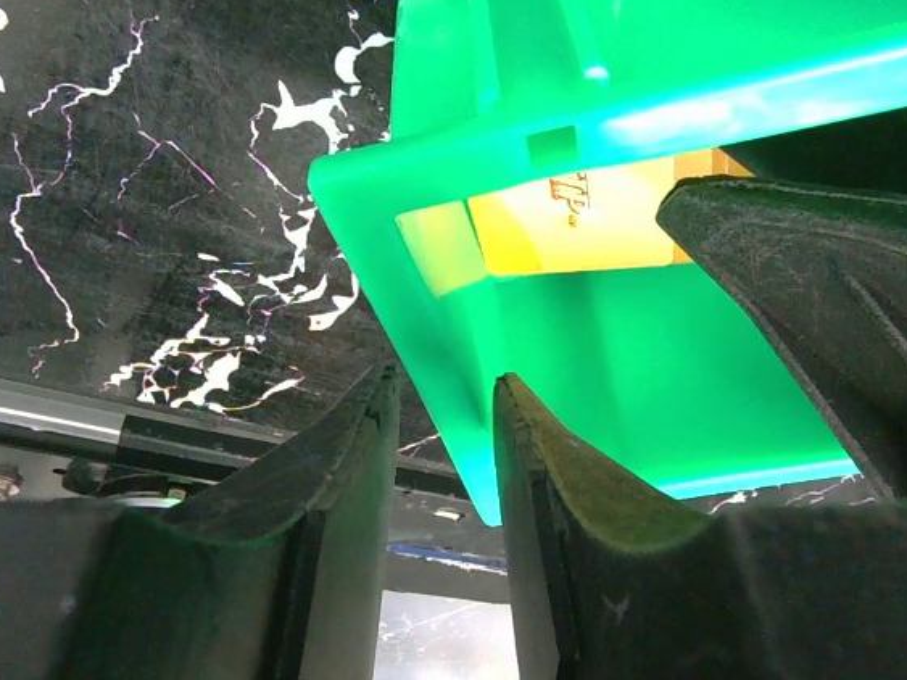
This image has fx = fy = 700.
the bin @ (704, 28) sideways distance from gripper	41 millimetres to the right
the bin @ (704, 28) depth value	105 millimetres
